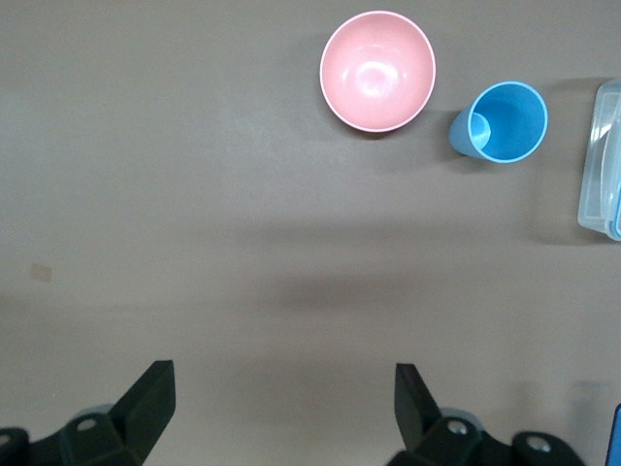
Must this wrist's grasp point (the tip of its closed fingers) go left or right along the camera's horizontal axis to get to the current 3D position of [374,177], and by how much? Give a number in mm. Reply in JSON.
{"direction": "right", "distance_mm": 93}

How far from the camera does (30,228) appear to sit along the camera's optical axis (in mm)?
534

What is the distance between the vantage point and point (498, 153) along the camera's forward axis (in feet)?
1.487

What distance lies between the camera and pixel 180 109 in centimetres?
50.2

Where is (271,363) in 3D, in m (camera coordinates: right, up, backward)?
(-0.062, -0.191, -0.555)

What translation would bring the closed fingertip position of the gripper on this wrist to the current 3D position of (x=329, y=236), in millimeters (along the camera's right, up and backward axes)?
(34, 57, -359)

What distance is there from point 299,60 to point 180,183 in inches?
9.03

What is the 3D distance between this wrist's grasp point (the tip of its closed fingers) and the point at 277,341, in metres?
0.399

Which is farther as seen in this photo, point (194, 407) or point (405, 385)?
point (194, 407)

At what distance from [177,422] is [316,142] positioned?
47.3cm

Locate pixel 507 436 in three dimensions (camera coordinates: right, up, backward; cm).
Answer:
(29.5, -30.6, -56.3)

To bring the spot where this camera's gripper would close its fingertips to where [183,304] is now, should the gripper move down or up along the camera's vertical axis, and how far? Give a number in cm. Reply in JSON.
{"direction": "down", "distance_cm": 4.2}

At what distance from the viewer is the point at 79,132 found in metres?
0.510

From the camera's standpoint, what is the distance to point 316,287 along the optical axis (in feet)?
1.754

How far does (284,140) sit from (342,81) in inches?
4.14

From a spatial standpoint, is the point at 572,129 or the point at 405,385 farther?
the point at 572,129

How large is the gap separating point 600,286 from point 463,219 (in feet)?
0.719

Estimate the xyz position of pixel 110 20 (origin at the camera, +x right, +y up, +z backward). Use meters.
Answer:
(-0.266, 0.280, -0.487)

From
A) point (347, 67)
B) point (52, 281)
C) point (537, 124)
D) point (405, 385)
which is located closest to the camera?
point (405, 385)

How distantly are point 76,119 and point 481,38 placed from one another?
1.801ft

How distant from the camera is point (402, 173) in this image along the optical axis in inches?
19.96

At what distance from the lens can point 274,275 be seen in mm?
533

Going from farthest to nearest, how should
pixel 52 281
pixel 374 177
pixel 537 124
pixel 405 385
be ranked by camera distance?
pixel 52 281 → pixel 374 177 → pixel 537 124 → pixel 405 385

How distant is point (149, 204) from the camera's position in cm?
52.3

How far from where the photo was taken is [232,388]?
1.849 feet

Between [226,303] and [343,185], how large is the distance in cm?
23.6

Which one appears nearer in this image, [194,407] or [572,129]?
[572,129]
